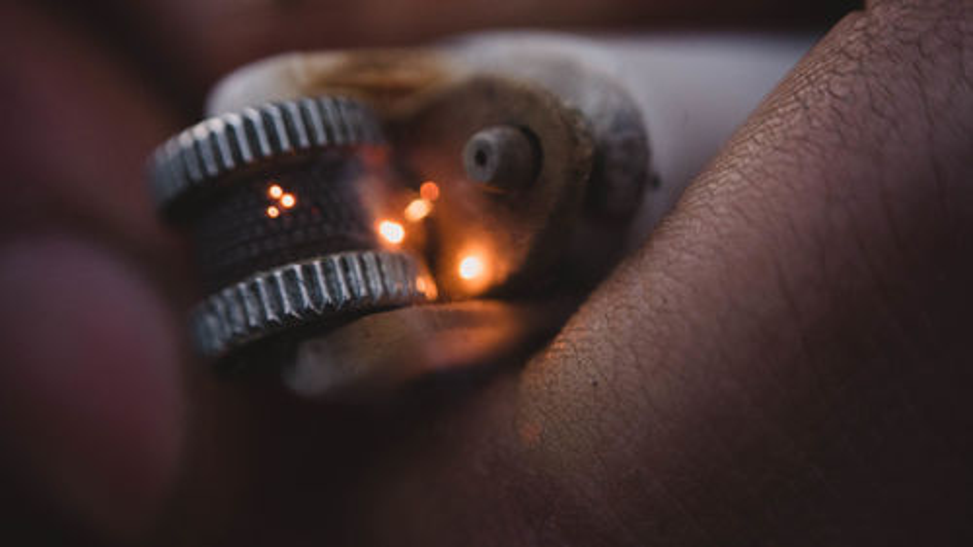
The lighter has a depth from the camera of 35 millimetres.
